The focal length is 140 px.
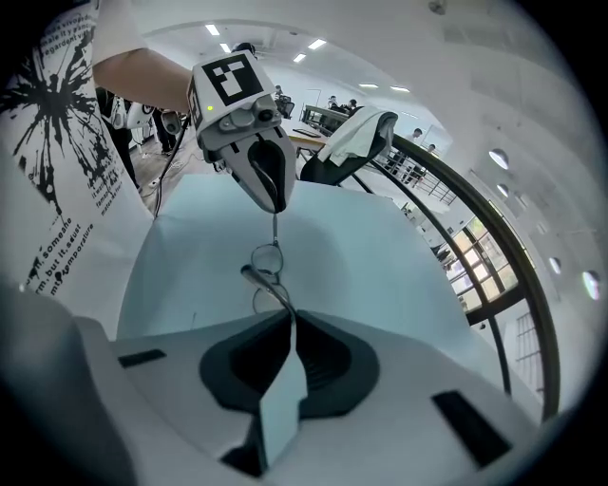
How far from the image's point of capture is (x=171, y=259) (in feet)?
0.619

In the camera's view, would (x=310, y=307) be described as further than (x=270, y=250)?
No

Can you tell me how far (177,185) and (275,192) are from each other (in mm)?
309

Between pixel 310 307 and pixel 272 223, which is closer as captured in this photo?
pixel 310 307

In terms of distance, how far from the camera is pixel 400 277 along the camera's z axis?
0.298m

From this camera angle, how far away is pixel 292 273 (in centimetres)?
23.7

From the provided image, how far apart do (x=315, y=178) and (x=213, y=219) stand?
0.724 metres

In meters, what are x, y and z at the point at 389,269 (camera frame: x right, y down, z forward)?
(0.220, 0.065, 0.305)

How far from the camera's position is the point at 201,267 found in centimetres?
19.9

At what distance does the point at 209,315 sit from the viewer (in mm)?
162

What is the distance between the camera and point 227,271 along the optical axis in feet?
0.682

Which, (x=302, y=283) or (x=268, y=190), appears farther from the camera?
(x=302, y=283)

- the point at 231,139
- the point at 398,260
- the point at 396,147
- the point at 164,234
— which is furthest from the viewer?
the point at 396,147

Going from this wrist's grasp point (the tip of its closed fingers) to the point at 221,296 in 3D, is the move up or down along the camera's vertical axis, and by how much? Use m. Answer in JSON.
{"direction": "down", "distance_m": 0.025}

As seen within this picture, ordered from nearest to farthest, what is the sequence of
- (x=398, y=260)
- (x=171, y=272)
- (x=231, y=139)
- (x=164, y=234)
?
(x=231, y=139) → (x=171, y=272) → (x=164, y=234) → (x=398, y=260)

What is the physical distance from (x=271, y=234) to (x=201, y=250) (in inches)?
5.05

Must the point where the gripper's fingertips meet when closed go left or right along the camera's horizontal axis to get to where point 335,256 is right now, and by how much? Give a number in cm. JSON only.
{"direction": "right", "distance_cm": 8.4}

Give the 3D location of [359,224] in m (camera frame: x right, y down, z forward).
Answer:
(0.172, -0.048, 0.380)

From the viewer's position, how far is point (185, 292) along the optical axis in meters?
0.168

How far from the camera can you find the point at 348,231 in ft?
1.144

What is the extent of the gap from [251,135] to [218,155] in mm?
47

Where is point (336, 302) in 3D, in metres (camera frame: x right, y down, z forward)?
(0.065, 0.101, 0.224)

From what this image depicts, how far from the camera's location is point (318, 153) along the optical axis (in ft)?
2.713

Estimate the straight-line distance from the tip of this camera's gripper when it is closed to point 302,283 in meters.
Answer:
0.126

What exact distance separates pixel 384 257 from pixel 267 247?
0.921ft

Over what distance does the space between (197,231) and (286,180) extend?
189mm

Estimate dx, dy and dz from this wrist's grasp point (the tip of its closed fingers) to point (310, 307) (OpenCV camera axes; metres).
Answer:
(0.026, 0.048, 0.102)
